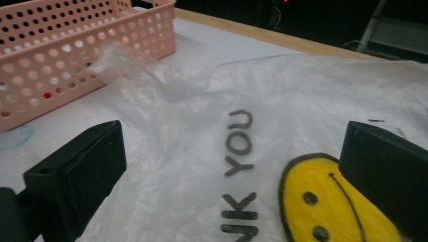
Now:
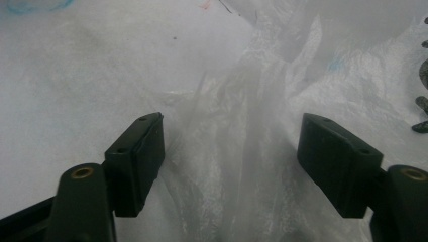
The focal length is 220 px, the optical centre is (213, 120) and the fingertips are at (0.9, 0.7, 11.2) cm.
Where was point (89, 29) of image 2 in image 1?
[38, 155]
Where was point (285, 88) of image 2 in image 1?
[154, 168]
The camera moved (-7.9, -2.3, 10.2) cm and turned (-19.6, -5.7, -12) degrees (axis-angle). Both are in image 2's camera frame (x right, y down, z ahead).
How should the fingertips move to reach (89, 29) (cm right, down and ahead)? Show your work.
Match in image 1: (38, 155)
Lens distortion: small, but the point shifts too little to triangulate reliably
Depth ≈ 14.5 cm
Right of the camera ≈ -8.3 cm
Down from the camera ≈ -6.1 cm
From the fingertips = (right, down, depth) - fingertips = (-8.3, -6.1, 14.5) - (0.9, 0.7, 11.2) = (-9.2, -6.8, 3.3) cm
Would the fingertips close on that exact spot? no
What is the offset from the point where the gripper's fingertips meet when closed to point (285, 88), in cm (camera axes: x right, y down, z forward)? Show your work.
Match in image 1: (154, 168)
Lens distortion: small
With the camera's turn undone = (154, 168) rotated by (19.6, 5.7, 12) degrees = (177, 81)
Shift in x = 177 - 285 = -108 px
Pixels from centre = 177 - 213 = -36 px
Depth = (focal length × move right - pixels from centre × move ahead) / shift = (220 × (-7.9) - (-36) × 10.2) / (-108) = (-1738 - (-367.2)) / (-108) = -1370.8 / (-108) = 12.7 cm
Right of the camera = (x - centre x) × depth / focal length = (285 - 213) × 12.7 / 220 = 4.2 cm
Down from the camera = (y - centre y) × depth / focal length = (88 - 120) × 12.7 / 220 = -1.8 cm
From the fingertips = (right, down, depth) - fingertips = (4.2, -1.8, 12.7) - (0.9, 0.7, 11.2) = (3.3, -2.5, 1.5) cm
Would the fingertips close on that exact spot? no
